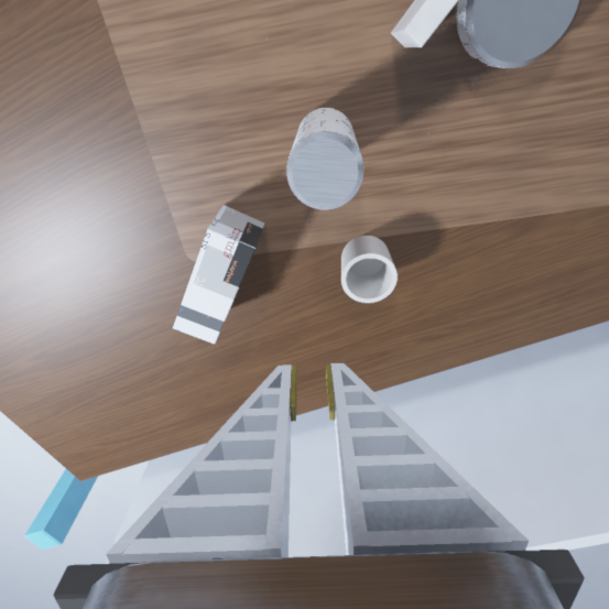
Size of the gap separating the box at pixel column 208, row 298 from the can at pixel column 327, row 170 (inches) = 3.1
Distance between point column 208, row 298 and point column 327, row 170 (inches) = 7.7
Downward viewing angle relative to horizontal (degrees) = 58
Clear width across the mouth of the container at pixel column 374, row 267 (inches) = 1.8
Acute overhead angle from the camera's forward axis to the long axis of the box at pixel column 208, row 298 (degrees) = 20
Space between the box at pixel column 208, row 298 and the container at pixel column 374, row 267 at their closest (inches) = 3.5
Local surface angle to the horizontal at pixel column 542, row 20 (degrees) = 0
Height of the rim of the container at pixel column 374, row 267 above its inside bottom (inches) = 1.8
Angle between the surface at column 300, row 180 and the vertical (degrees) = 89
